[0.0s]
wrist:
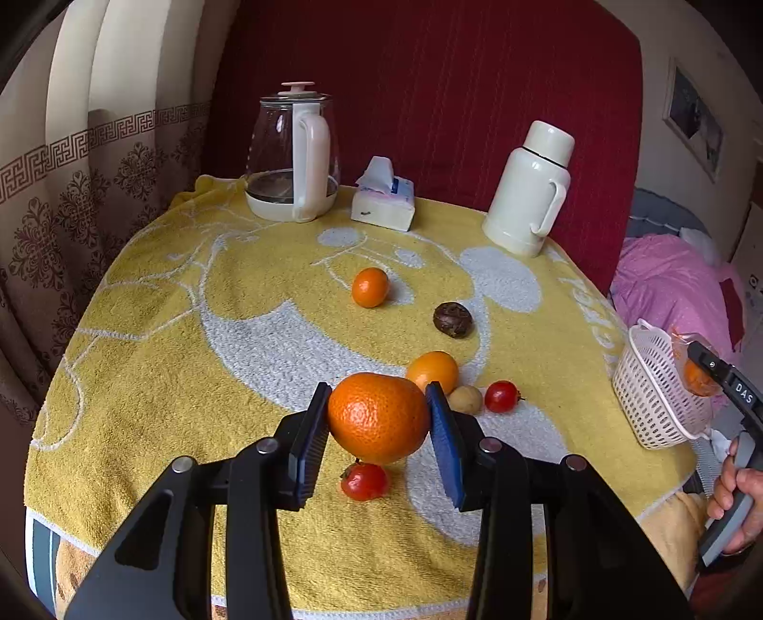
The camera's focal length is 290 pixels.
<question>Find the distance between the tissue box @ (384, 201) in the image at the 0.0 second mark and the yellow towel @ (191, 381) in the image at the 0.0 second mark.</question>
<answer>Roughly 346 mm in a straight line.</answer>
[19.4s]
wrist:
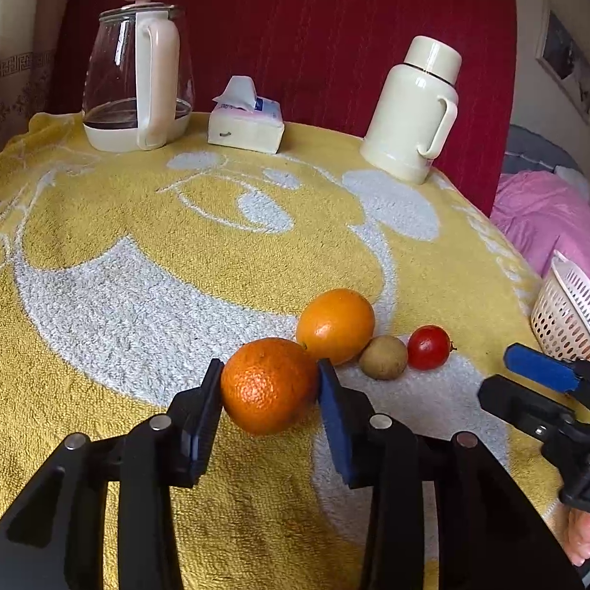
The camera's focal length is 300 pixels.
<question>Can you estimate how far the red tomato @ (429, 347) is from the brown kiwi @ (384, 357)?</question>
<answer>34 mm</answer>
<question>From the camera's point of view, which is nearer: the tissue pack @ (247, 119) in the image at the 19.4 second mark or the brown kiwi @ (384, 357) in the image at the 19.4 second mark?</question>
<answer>The brown kiwi is in front.</answer>
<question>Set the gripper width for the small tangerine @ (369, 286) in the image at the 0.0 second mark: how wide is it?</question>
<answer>The small tangerine @ (369, 286) in the image at the 0.0 second mark: about 38 mm.</answer>
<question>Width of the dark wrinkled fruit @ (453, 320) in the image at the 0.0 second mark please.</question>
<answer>About 42 mm across.</answer>
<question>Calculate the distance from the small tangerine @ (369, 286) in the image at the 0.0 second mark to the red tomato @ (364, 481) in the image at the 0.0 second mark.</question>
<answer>About 178 mm.</answer>
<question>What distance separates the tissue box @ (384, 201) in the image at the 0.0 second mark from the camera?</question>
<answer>That's 410 mm.</answer>
